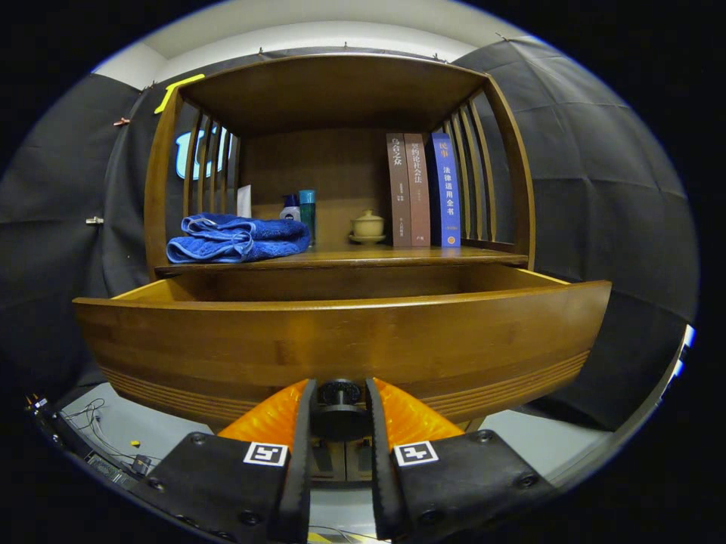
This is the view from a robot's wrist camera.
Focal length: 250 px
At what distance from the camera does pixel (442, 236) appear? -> 445 millimeters
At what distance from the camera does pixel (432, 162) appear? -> 425 millimeters
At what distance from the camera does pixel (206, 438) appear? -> 55 millimeters
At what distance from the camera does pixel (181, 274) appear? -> 292 millimeters
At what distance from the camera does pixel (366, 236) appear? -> 517 millimeters
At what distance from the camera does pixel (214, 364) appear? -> 125 millimeters
